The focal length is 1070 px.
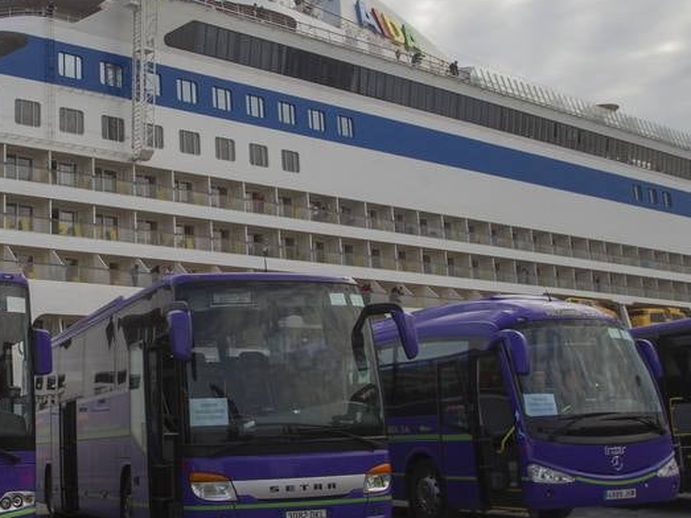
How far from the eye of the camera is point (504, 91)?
162 feet

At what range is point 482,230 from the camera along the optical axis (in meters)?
47.0

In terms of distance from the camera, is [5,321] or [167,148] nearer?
[5,321]

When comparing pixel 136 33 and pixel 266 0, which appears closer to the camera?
pixel 136 33

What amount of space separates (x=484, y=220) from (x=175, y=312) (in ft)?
125

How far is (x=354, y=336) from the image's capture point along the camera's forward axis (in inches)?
426

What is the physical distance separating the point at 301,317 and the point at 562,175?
42.8 metres

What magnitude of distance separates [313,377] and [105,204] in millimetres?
22150

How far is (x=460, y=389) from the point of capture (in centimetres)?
1342

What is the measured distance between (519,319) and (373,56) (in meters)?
31.1

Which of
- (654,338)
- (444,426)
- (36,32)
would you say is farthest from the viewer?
(36,32)

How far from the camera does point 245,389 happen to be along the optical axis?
10072 millimetres

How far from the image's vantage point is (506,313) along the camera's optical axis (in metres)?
13.2

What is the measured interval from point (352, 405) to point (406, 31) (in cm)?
4009

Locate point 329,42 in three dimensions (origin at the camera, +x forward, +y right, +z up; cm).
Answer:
(4070, -65, 823)

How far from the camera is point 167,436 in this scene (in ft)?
33.4

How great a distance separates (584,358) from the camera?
13.0 m

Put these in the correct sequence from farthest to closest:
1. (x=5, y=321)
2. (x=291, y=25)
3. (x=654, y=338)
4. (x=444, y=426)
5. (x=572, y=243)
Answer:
(x=572, y=243) > (x=291, y=25) > (x=654, y=338) > (x=444, y=426) > (x=5, y=321)

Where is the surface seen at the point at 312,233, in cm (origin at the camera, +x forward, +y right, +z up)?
(3795, -123, 93)

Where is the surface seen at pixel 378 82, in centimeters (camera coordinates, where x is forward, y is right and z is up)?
(4297, 122, 703)

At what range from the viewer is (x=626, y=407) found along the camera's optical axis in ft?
42.5

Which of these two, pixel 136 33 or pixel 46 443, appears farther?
pixel 136 33

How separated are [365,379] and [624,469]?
11.6 feet
